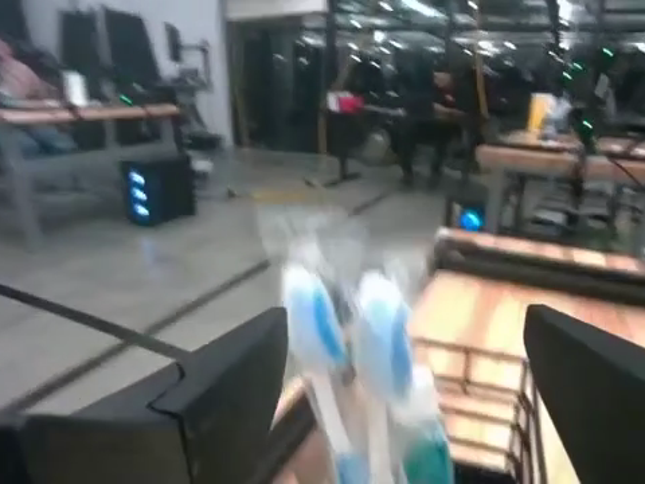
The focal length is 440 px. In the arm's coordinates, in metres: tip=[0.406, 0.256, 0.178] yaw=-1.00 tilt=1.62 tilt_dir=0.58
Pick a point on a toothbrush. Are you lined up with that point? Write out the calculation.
Toothbrush: at (317, 344)
Where the gripper would land, going straight down: below the image
Gap right in the image ≈ -0.027 m
Gap up in the image ≈ 0.023 m
Image right, in the arm's axes = (cos(yaw), sin(yaw)) = (cos(-1.00), sin(-1.00)) = (0.540, -0.841)
Image up, in the arm's axes = (-sin(yaw), cos(yaw)) = (0.841, 0.540)
Move = gap right · image right + gap up · image up = -0.027 · (0.540, -0.841) + 0.023 · (0.841, 0.540) = (0.005, 0.035) m
Goal = tip + move = (0.406, 0.256) + (0.005, 0.035) = (0.411, 0.291) m
Distance to move = √(0.005² + 0.035²) = 0.035 m
Lined up (within 0.02 m)? 0.035 ≥ 0.02, so no
